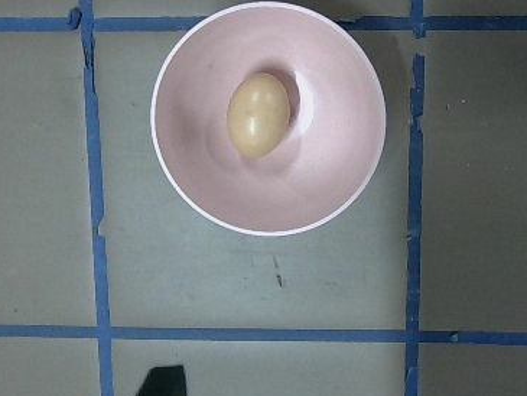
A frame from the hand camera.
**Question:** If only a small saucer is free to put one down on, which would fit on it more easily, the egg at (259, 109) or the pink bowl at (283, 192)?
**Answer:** the egg

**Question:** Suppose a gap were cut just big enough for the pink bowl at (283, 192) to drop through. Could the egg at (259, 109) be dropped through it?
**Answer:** yes

